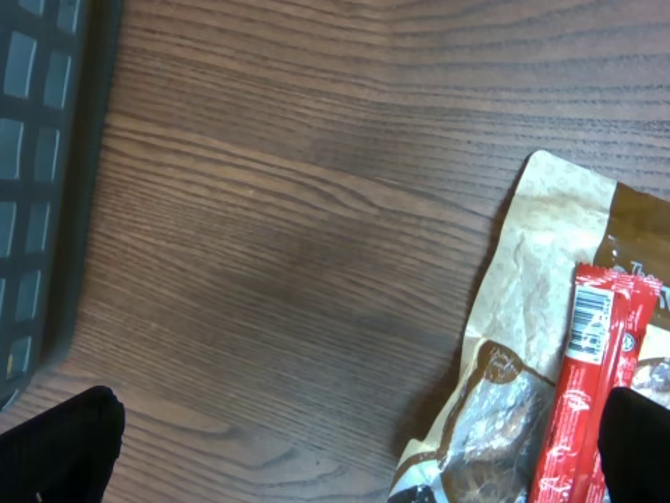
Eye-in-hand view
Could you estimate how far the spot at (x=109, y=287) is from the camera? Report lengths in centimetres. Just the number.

28.7

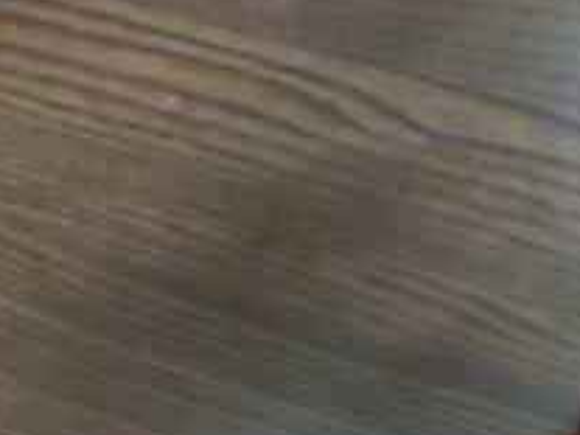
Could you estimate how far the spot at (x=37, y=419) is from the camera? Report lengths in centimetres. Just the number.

28.9

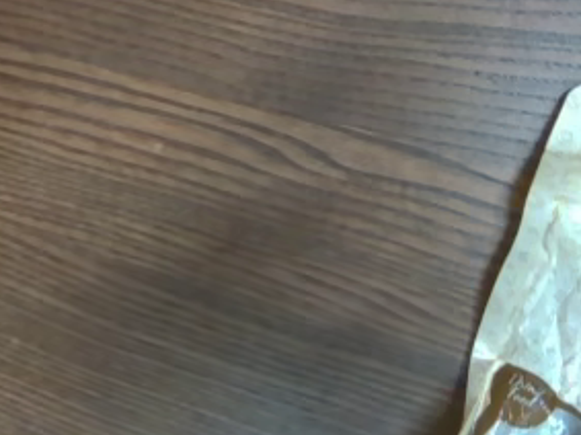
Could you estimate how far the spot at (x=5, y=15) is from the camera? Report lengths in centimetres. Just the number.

27.3

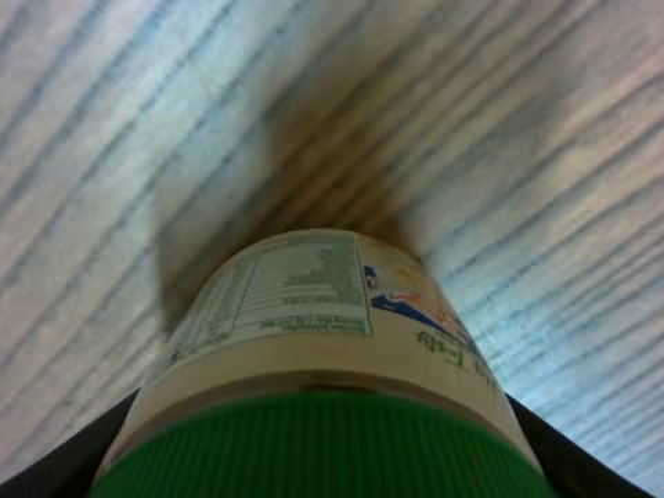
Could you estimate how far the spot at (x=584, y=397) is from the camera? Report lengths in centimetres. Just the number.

12.6

